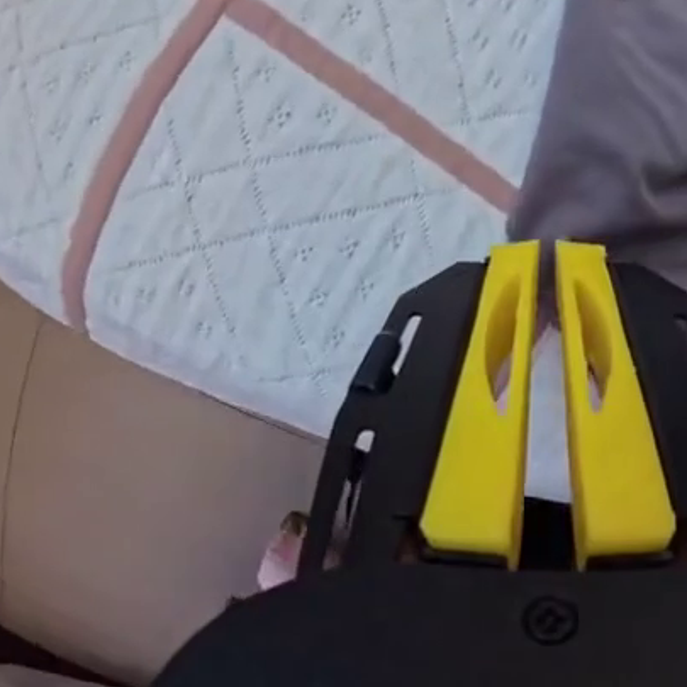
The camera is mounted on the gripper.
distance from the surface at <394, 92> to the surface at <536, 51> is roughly 70mm
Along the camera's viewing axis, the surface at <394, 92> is 175mm out.
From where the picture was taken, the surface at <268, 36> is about 165mm away.
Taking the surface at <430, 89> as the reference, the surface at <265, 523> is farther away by 788mm.
